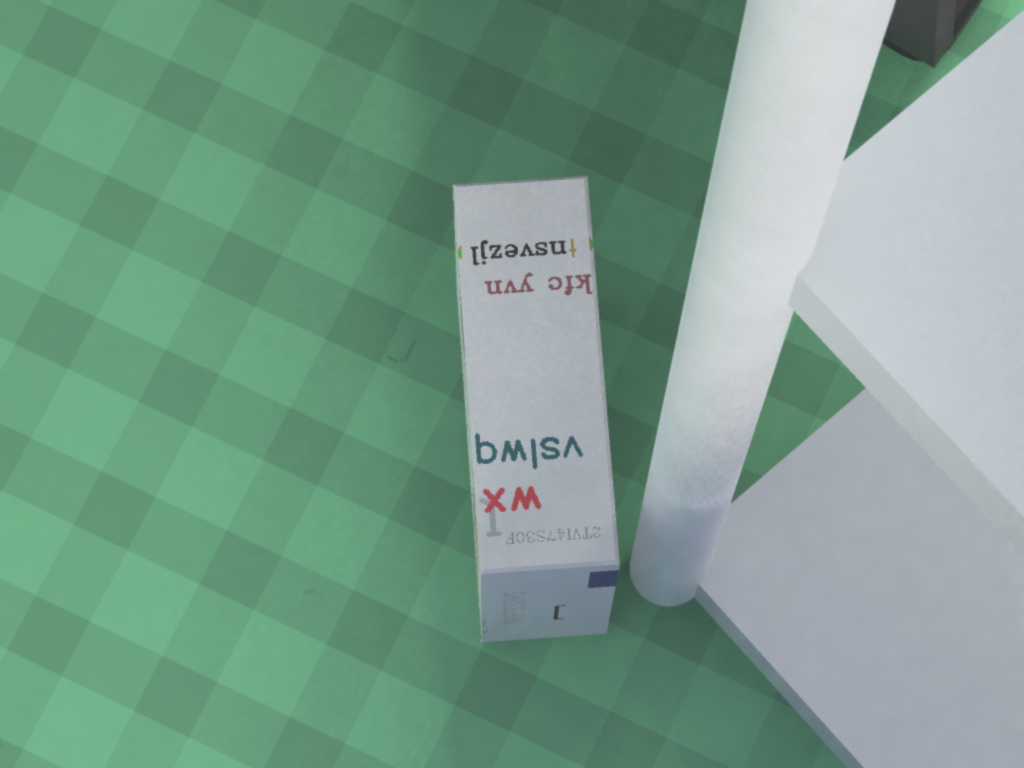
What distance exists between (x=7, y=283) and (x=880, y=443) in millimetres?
205

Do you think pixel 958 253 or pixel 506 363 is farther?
pixel 506 363

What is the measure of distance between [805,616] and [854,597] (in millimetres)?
12

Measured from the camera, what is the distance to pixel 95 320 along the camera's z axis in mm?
702

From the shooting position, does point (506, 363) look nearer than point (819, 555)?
Yes

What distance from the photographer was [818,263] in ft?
1.494

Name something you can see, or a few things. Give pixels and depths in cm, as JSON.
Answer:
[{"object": "box", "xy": [535, 408], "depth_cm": 61.9}]

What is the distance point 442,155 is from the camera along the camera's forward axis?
0.713m

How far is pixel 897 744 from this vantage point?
26.05 inches

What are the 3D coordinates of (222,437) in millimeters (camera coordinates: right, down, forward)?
(-66, 12, 695)

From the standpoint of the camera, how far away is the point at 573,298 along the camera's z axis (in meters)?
0.626

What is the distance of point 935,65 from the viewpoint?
71.0 cm

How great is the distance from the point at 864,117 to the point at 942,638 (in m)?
0.129

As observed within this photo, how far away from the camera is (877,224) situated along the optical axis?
45.7 centimetres

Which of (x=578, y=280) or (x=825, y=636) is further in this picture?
(x=825, y=636)

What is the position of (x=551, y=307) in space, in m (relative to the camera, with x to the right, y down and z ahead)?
(0.008, -0.016, 0.625)

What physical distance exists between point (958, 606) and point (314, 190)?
178 millimetres

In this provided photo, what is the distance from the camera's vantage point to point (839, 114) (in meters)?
0.387
